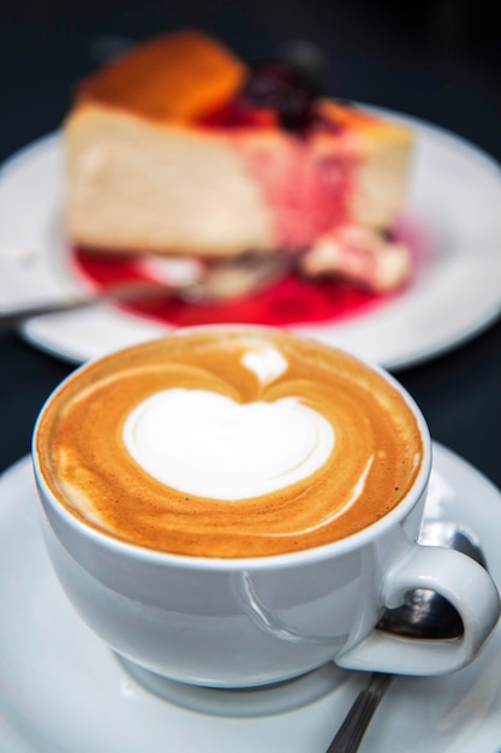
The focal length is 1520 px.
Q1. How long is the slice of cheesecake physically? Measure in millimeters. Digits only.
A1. 115

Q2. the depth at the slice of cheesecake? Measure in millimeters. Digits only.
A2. 506

